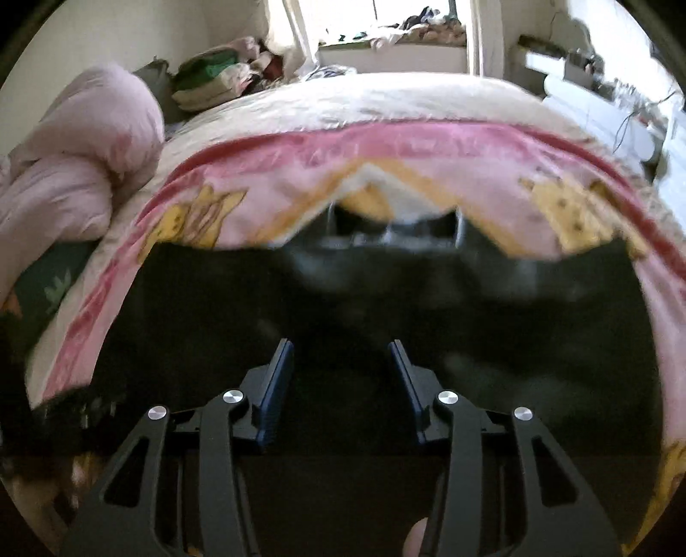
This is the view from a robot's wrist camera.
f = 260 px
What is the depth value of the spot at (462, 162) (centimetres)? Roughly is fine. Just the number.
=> 32
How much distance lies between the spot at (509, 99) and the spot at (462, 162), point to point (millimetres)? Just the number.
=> 686
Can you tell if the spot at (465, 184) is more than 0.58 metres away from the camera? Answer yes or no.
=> no
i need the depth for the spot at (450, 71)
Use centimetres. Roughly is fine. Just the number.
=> 168
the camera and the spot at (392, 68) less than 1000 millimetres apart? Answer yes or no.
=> no
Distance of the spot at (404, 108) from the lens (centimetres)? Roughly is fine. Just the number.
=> 54
